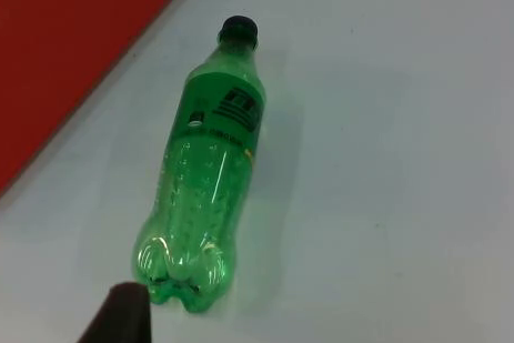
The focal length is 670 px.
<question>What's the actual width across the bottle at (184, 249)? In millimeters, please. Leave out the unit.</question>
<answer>58</answer>
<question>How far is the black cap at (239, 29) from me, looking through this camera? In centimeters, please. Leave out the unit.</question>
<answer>53.1</answer>
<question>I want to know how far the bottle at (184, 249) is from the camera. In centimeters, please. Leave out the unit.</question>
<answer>40.1</answer>
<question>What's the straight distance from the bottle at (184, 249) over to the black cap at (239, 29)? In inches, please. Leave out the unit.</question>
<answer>8.1</answer>
